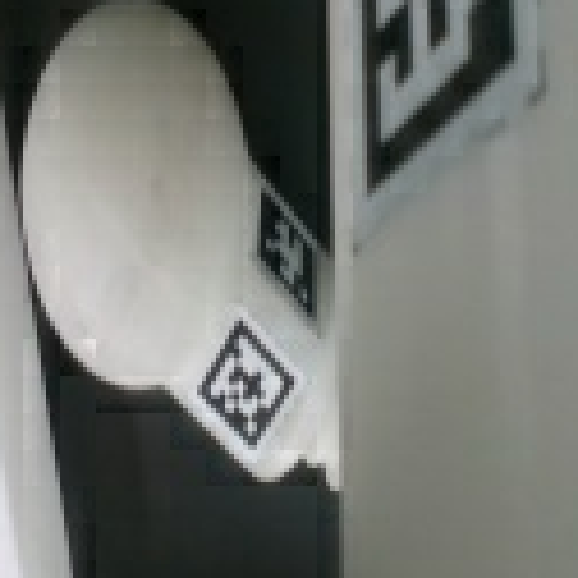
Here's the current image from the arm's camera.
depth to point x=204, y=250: 18.2 cm.
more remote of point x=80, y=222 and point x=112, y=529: Point x=112, y=529.
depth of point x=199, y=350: 19.2 cm.
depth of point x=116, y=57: 17.9 cm.
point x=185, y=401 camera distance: 20.6 cm.
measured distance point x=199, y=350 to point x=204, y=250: 1.8 cm.
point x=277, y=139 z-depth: 22.3 cm.
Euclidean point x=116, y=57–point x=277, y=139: 5.9 cm.
